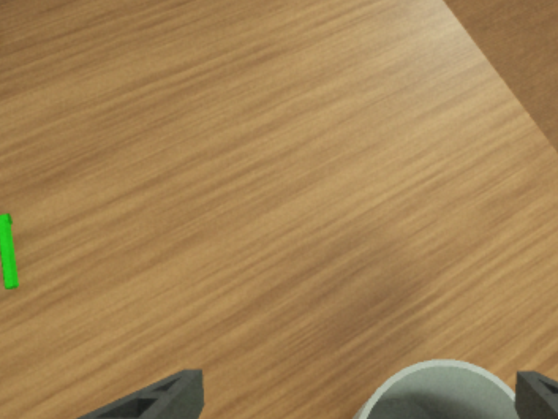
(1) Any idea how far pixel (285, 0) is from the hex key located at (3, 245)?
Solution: around 26.7 centimetres
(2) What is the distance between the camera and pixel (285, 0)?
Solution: around 43.8 centimetres
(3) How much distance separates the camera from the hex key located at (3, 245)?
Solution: around 35.7 centimetres
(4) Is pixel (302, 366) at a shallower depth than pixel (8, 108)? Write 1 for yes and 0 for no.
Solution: 1
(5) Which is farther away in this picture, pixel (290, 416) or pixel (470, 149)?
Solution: pixel (470, 149)
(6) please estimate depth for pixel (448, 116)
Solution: around 40.8 centimetres
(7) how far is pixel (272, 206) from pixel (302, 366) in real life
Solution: around 11.0 centimetres
